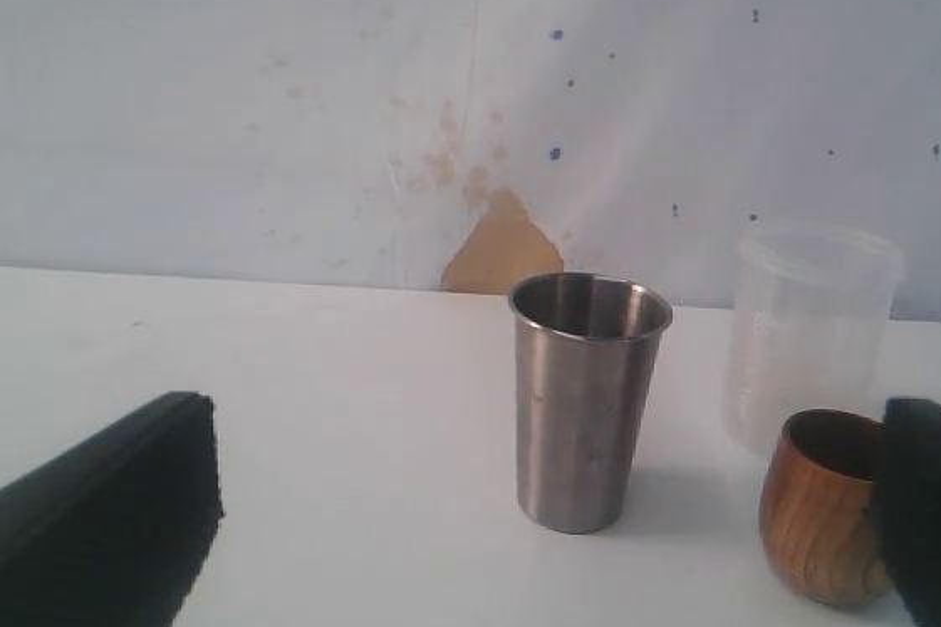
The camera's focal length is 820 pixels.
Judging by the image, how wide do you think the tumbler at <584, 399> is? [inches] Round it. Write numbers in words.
three inches
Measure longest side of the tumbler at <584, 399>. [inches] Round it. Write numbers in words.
six inches
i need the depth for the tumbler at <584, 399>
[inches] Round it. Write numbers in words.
sixteen inches
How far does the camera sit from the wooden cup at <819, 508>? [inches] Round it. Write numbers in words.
fifteen inches
